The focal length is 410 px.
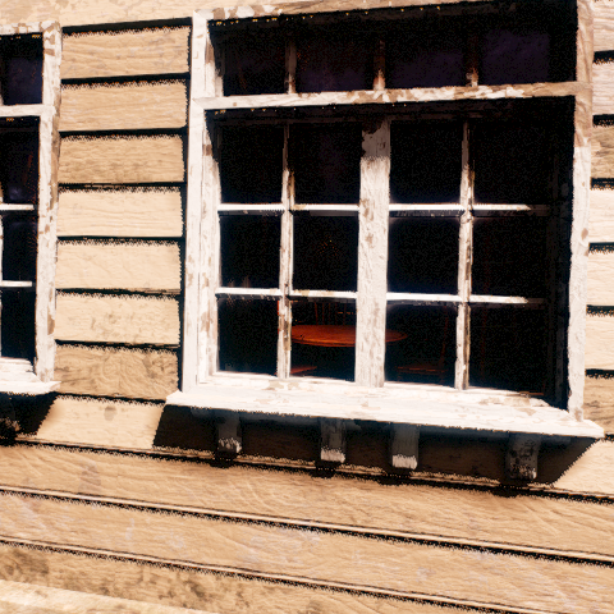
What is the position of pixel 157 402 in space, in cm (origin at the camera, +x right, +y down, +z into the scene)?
(-60, 38, 168)

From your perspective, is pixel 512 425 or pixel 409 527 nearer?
pixel 512 425

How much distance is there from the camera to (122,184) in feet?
5.36

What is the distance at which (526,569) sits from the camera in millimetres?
1482

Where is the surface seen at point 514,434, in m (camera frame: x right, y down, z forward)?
(0.69, 0.42, 1.38)

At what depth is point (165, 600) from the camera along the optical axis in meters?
1.71

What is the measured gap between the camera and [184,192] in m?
1.60

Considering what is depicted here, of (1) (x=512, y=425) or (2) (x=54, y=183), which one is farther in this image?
(2) (x=54, y=183)

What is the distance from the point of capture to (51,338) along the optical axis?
171cm

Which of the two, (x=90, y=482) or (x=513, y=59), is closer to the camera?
(x=513, y=59)

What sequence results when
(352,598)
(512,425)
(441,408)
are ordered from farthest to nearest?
(352,598)
(441,408)
(512,425)

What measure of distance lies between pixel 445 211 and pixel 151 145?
118 cm

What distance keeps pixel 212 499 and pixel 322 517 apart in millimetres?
433

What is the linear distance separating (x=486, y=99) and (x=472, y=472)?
51.4 inches

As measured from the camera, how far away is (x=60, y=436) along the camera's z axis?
1.74 metres

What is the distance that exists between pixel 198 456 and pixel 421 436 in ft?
2.80

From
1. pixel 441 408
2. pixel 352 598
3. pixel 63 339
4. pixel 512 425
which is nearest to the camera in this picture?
pixel 512 425

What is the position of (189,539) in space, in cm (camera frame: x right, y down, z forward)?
(-46, 91, 168)

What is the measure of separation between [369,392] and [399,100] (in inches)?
41.5

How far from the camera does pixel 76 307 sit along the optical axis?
5.61 feet

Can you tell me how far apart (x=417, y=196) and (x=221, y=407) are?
1186cm

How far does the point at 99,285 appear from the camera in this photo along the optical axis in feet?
5.48

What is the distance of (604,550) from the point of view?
1.42 metres
